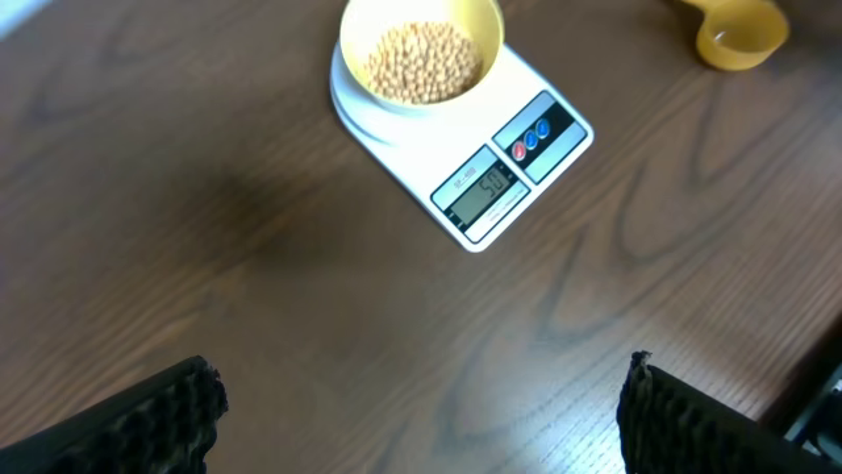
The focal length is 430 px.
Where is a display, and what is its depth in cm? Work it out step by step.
Pixel: (490, 186)
Opposite edges: (458, 216), (503, 174)
Size in the image = √((503 − 458)² + (216 − 174)²) = 62 px
True size ≈ 5.3 cm
Depth = focal length × true size ÷ size in the image = 430 × 5.3 ÷ 62 = 36.8 cm
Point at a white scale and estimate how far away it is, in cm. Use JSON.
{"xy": [478, 157], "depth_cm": 35.8}
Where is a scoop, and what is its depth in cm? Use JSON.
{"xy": [743, 30], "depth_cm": 38.2}
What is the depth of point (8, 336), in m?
0.36
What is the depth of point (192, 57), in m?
0.41
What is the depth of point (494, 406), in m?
0.34
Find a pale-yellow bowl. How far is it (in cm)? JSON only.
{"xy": [471, 20], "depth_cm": 34.1}
